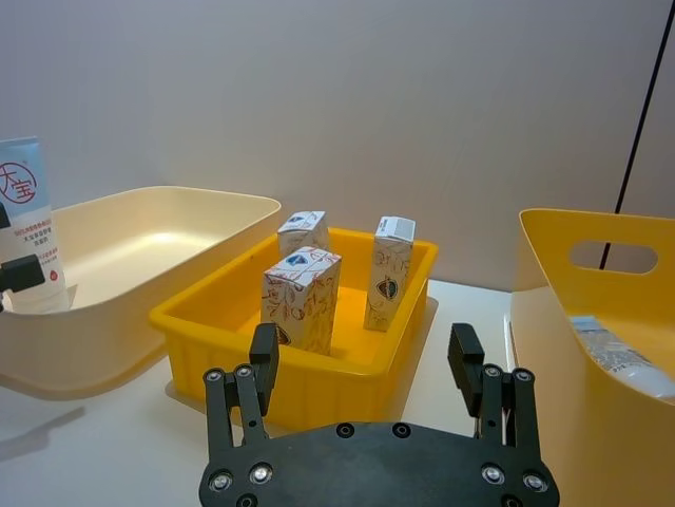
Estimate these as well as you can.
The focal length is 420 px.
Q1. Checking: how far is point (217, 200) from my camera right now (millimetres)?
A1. Looks like 603 mm.

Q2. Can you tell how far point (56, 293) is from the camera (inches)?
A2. Around 16.4 in.

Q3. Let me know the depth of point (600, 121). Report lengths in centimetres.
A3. Approximately 41.2 cm.

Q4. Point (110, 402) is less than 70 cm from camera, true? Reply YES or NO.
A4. YES

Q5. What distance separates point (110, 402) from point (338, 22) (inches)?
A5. It comes to 17.4 in.

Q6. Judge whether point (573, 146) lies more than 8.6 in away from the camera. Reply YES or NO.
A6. YES

